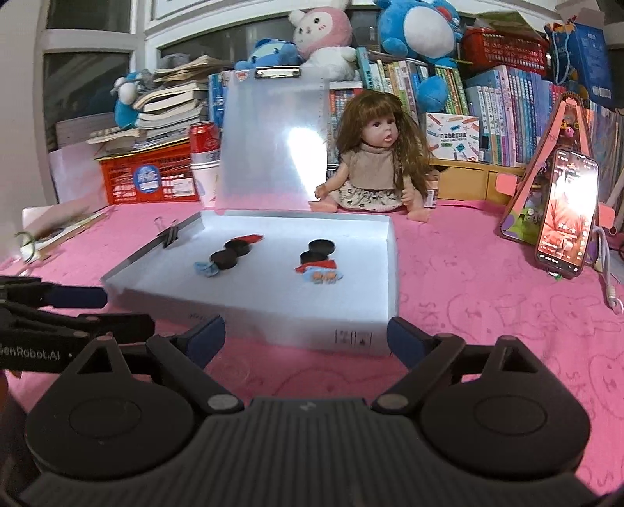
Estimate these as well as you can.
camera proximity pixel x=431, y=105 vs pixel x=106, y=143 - Pixel x=431, y=105
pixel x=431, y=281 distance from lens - 30 cm
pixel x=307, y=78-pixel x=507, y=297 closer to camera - Pixel x=507, y=297
